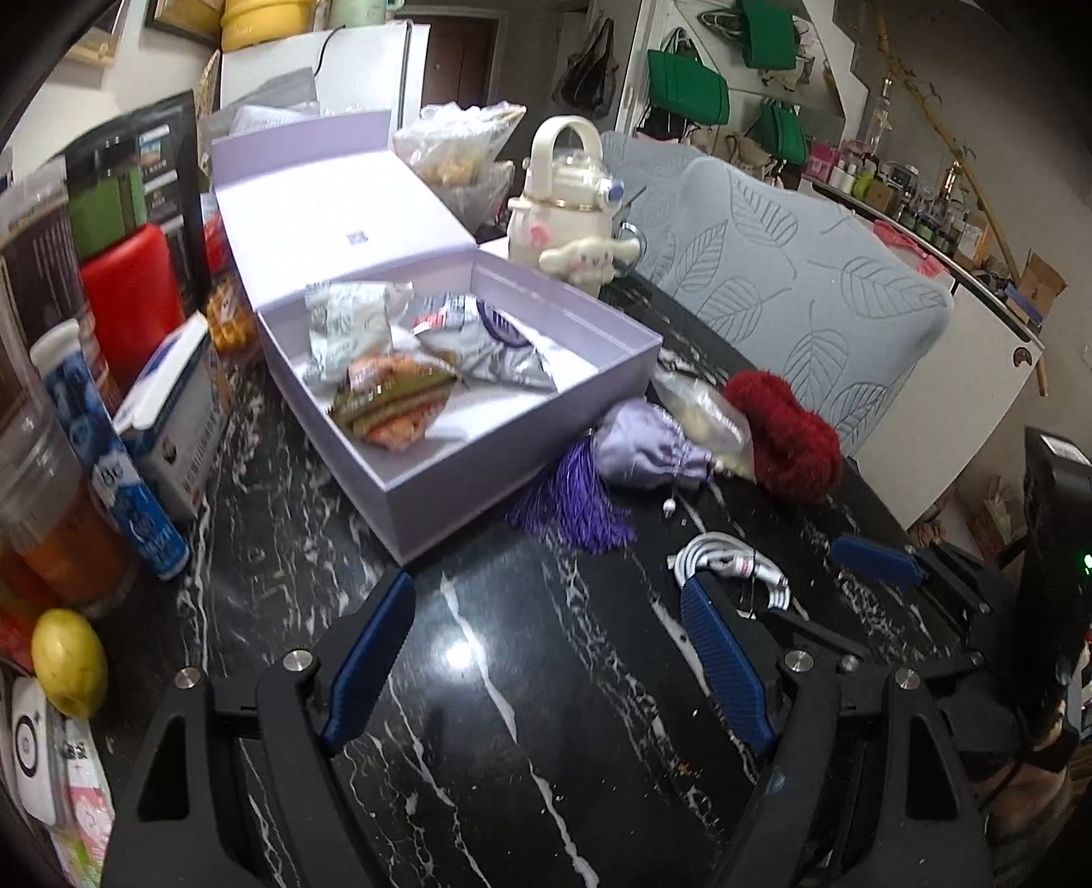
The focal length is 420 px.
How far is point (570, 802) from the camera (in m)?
0.135
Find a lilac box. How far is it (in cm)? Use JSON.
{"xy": [316, 201], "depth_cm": 31.0}
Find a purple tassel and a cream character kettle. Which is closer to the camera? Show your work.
Purple tassel: at (566, 501), depth ~ 23.5 cm
Cream character kettle: at (566, 207), depth ~ 30.5 cm
Depths: 23.5 < 30.5
Closer: purple tassel
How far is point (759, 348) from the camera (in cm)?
49.3
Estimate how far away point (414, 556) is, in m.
0.206
